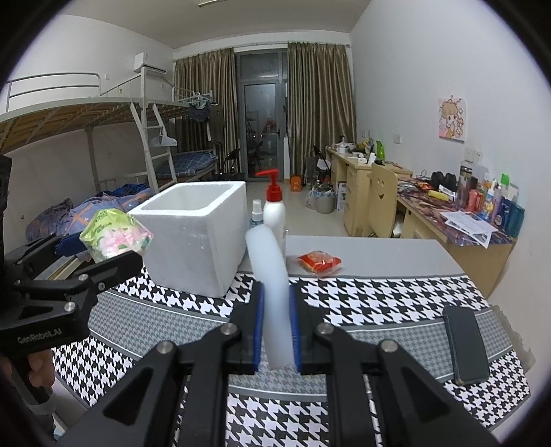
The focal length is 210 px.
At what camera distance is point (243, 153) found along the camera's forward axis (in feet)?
12.459

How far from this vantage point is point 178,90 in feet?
9.795

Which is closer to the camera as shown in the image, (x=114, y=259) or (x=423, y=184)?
(x=114, y=259)

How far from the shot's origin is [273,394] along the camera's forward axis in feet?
0.657

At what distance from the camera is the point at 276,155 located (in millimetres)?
3812

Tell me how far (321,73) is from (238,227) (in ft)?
12.456

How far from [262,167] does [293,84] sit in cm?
172.1

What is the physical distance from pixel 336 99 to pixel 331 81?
1.153 ft

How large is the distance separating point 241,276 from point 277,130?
148.08 inches

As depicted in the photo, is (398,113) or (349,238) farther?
(398,113)

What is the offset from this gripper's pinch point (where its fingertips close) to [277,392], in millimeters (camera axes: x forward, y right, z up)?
(75, 0, -155)

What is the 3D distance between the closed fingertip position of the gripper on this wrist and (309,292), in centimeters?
25.3

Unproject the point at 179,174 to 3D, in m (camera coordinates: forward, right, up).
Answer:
(2.819, -1.429, 0.894)

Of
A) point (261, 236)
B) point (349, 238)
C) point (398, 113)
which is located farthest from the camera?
point (398, 113)

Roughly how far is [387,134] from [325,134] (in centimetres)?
152.6

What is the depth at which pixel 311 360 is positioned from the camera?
0.066 metres

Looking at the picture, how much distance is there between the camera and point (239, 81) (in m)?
3.153

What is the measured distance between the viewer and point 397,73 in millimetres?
1420

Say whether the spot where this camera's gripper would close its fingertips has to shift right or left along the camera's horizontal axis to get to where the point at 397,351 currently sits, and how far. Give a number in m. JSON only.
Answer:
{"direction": "right", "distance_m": 0.044}

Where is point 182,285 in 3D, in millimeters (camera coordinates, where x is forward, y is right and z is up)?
(354, -172, -94)

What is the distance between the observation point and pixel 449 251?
0.518 m

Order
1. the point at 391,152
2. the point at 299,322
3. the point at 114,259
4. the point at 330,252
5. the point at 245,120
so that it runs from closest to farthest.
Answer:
the point at 299,322 → the point at 114,259 → the point at 330,252 → the point at 391,152 → the point at 245,120

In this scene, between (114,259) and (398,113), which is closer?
(114,259)

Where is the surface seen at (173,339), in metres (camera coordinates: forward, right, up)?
(0.268, -0.157, -0.161)

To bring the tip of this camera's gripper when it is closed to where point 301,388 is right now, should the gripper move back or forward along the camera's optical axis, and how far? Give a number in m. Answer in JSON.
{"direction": "forward", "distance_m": 0.077}

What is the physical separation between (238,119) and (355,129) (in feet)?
6.951

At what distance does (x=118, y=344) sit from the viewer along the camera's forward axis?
23.6 cm
